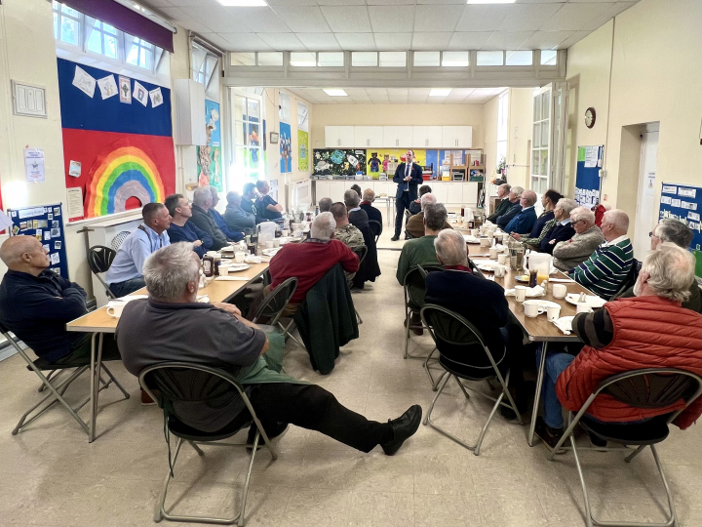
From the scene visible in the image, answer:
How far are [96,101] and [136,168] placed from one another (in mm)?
929

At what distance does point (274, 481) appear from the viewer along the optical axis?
260 centimetres

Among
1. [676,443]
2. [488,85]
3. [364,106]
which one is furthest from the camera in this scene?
[364,106]

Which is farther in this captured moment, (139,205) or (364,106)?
(364,106)

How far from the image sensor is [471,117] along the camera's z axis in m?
14.8

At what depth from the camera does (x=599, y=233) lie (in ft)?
13.9

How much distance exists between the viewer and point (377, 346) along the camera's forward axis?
4457 millimetres

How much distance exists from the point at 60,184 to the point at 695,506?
16.5 feet

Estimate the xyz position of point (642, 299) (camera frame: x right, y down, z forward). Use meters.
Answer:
(1.16, 0.14, 2.13)

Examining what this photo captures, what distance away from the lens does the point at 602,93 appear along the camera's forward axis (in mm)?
6726

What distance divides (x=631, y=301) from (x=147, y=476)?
7.71 feet

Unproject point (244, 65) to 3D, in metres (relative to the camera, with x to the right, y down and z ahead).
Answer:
(-1.65, -3.05, 8.37)

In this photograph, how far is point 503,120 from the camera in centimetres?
1238

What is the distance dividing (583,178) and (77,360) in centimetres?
660

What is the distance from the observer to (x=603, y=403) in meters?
2.22

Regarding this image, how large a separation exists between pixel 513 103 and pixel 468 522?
10.3 metres

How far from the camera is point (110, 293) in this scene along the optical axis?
4154 millimetres

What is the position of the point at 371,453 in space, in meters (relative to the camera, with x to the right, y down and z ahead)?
(0.11, 1.00, 2.84)

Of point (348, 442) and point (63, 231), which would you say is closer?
point (348, 442)

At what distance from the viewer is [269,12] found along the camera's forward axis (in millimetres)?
6135

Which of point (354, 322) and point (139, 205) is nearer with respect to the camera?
point (354, 322)

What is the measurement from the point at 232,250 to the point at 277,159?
7.07m

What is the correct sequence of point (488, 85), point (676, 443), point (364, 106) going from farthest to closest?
1. point (364, 106)
2. point (488, 85)
3. point (676, 443)
